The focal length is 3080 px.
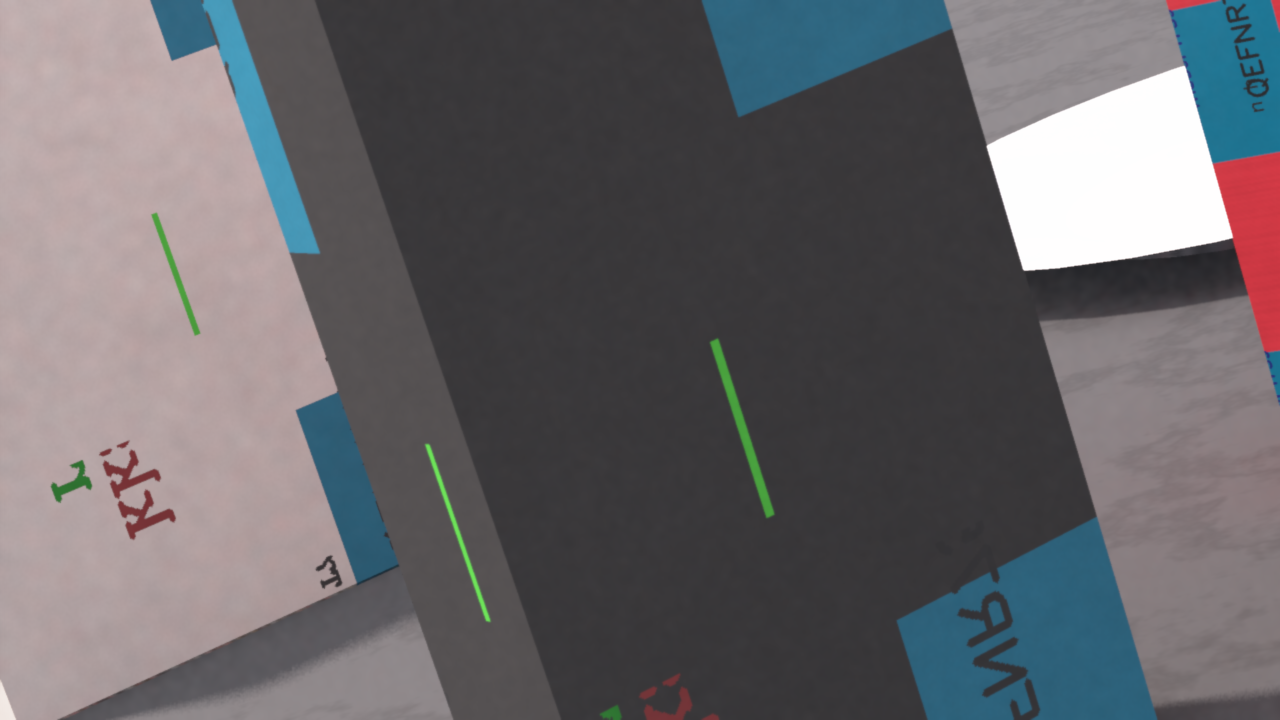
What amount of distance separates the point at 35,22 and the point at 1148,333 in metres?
0.269

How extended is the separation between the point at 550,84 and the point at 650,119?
0.054 feet

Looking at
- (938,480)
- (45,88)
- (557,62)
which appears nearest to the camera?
(557,62)

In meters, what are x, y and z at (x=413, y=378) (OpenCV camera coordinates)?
(-0.032, 0.003, 0.432)

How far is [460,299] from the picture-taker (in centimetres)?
42.4

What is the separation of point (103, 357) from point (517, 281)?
0.298 meters

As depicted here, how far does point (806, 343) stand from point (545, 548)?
51 mm

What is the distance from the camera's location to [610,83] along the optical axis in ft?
1.422

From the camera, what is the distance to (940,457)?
0.463 m

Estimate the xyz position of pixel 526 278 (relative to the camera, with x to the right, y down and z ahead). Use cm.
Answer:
(-1.6, -1.1, 42.8)

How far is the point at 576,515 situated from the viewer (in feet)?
1.423

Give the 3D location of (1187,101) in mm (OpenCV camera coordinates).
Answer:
(165, -78, 930)

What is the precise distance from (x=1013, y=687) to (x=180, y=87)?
0.311m

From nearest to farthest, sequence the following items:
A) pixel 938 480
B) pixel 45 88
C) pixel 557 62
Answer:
pixel 557 62 → pixel 938 480 → pixel 45 88

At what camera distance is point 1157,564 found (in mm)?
576

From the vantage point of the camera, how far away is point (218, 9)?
1.448ft

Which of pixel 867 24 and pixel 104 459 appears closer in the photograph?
pixel 867 24

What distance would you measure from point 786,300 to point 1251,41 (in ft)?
0.455

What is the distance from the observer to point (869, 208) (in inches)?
17.92

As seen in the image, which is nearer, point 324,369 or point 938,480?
point 938,480

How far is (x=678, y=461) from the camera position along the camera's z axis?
441mm

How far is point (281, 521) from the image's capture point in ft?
2.390
